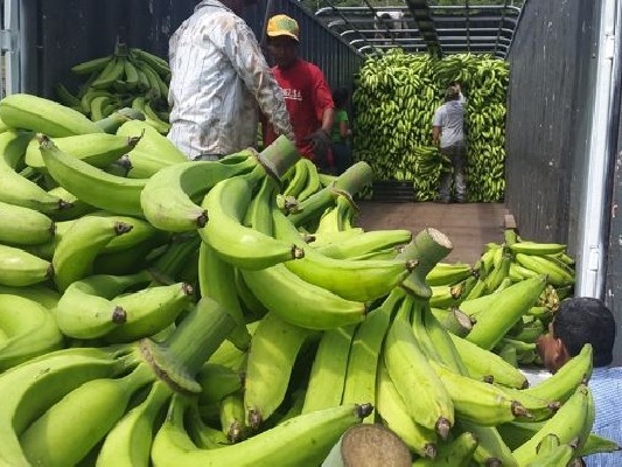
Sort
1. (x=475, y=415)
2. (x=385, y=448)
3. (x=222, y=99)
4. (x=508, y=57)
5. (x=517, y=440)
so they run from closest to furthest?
(x=385, y=448) < (x=475, y=415) < (x=517, y=440) < (x=222, y=99) < (x=508, y=57)

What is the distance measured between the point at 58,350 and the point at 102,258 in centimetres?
38

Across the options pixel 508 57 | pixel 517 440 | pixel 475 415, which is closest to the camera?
pixel 475 415

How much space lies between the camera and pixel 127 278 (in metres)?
2.06

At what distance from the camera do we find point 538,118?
729 centimetres

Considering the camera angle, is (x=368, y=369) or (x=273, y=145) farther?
(x=273, y=145)

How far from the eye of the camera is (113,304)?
177 centimetres

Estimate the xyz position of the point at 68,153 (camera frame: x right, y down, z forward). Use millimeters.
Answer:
(-637, -210, 2235)

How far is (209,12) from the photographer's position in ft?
15.8

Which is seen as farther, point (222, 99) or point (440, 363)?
point (222, 99)

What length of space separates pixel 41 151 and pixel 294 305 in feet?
2.52

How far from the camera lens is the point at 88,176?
6.67ft

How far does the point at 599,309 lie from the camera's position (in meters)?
3.06

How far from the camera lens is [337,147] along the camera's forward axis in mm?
11753

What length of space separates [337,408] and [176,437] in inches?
13.2

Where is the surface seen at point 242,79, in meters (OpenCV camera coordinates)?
(-0.39, -0.87, 4.81)

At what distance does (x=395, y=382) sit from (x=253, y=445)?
0.36 m

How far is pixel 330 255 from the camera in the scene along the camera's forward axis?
2.04 m

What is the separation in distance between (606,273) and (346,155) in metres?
8.27

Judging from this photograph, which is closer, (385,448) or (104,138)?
(385,448)

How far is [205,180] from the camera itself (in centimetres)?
209

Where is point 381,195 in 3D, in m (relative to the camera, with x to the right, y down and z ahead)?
(1.18, -0.64, 14.18)

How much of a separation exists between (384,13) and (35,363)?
13.1 m
